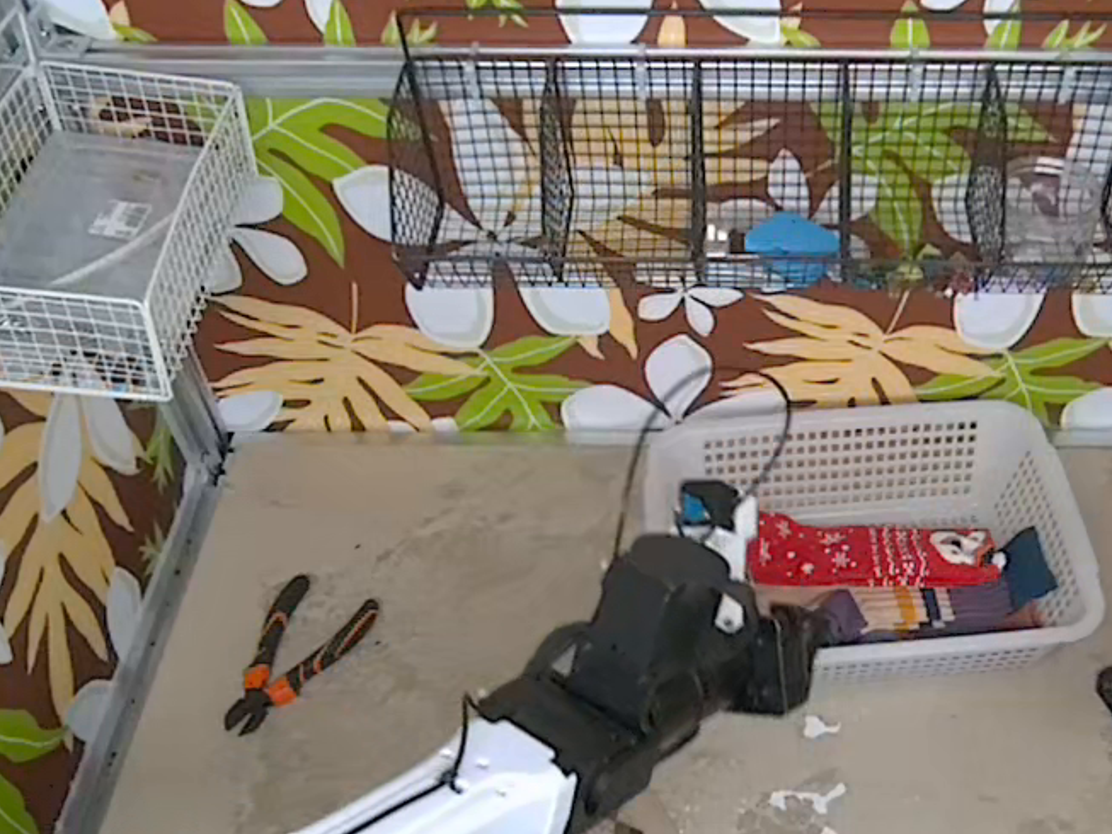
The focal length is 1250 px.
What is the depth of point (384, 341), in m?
1.182
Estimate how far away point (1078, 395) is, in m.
1.231
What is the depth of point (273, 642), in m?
1.060
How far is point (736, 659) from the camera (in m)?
0.755
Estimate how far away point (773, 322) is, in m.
1.161
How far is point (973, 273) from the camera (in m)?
0.958
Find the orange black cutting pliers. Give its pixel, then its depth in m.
(259, 688), 1.034 m
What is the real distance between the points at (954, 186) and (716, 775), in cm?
51.3
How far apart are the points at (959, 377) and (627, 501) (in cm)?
64.0
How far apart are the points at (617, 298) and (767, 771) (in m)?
0.455
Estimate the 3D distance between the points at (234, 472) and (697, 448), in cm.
46.7
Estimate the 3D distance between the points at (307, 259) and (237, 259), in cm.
6.1
